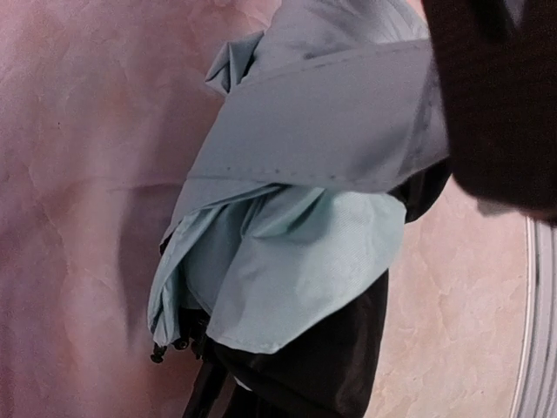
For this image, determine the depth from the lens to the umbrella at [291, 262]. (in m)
0.057 m
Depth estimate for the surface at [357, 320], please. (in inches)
2.4 in
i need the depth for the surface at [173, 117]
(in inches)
4.5 in
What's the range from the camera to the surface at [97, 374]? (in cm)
9.1 cm
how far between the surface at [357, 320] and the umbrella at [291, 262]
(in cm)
2.0 cm
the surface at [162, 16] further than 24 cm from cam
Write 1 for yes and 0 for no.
0
